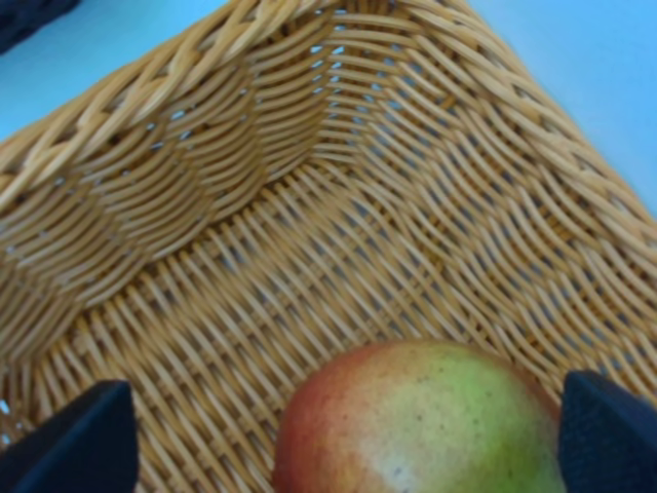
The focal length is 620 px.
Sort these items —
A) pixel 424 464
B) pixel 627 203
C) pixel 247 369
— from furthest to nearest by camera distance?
pixel 247 369
pixel 627 203
pixel 424 464

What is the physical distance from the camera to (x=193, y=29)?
0.150m

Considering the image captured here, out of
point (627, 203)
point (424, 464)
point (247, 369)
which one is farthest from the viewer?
point (247, 369)

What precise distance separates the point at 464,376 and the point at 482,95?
0.081 metres

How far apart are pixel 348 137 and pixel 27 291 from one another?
106 millimetres

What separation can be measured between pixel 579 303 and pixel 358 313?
67 mm

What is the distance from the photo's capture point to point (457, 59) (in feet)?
0.572

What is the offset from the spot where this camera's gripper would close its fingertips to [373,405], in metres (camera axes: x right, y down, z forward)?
(0.005, 0.003, 0.016)

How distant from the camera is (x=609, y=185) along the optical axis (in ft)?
0.543

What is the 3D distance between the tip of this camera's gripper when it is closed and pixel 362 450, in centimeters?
1.6

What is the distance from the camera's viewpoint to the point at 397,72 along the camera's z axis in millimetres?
184

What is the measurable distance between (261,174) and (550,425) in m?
0.124

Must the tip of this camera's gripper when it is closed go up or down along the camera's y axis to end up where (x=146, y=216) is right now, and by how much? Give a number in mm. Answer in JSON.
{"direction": "up", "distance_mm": 40}

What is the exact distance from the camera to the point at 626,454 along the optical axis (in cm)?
8.7

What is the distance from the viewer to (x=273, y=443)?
18.9 centimetres

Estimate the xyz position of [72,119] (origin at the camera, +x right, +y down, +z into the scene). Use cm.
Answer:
(-5.8, -3.0, 14.1)

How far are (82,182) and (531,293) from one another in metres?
0.132

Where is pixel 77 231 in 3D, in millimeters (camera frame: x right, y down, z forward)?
(-64, -5, 160)

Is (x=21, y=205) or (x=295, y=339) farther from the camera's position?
(x=295, y=339)

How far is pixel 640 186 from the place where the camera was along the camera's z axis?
187 millimetres

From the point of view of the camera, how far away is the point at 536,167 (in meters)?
0.176

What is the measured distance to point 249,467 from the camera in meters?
0.188

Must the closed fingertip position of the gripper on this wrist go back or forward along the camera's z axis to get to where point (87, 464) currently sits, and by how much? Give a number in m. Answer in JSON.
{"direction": "back", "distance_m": 0.031}

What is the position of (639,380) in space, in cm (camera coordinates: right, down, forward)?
(9.0, 3.7, 18.1)

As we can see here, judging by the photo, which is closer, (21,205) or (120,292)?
(21,205)

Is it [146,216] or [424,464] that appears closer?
[424,464]

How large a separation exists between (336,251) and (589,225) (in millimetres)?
78
